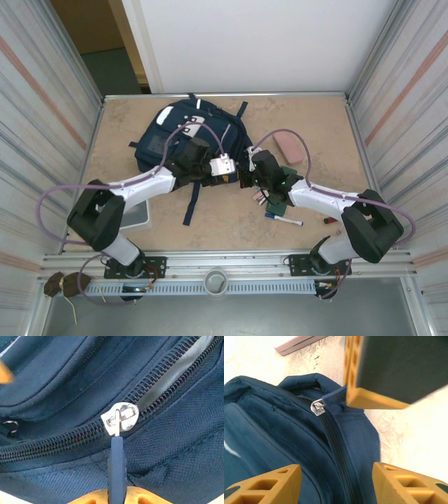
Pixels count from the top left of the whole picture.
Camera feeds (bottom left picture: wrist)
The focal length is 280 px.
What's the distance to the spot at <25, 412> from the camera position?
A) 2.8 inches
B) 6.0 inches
B

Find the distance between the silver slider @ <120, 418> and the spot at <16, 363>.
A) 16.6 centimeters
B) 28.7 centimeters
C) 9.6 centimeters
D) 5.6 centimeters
C

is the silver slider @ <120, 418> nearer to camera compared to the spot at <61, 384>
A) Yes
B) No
A

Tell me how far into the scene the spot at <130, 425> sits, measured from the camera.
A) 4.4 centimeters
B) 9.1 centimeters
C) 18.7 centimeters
B

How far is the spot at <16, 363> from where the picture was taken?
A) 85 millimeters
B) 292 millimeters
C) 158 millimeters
C

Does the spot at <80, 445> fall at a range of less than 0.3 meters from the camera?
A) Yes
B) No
A

